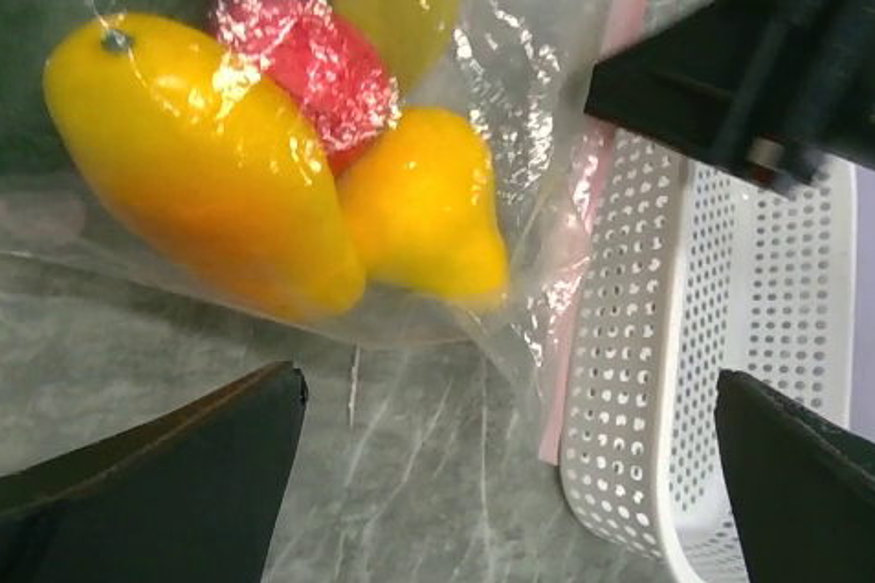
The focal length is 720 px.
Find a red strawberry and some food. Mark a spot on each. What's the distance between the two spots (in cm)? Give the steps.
Red strawberry: at (312, 46), depth ≈ 23.9 cm
Food: at (186, 142), depth ≈ 17.1 cm
Difference in the image plane ≈ 4.7 cm
Depth difference = 23.9 - 17.1 = 6.8 cm
Total distance = sqrt(difference in the image plane^2 + depth difference^2) = sqrt(4.7^2 + 6.8^2) = 8.3 cm
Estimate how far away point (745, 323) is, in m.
0.551
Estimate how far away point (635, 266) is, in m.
0.363
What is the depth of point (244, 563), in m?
0.121
